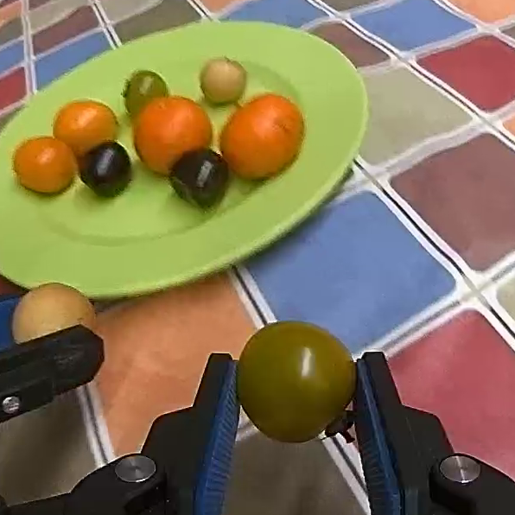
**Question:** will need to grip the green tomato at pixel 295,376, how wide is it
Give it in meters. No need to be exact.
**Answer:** 0.03 meters

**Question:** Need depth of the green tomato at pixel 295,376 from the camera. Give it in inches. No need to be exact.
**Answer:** 4 inches

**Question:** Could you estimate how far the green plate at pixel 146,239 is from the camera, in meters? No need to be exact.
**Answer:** 0.23 meters

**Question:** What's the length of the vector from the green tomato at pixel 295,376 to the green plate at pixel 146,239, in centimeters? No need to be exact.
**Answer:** 14 centimeters

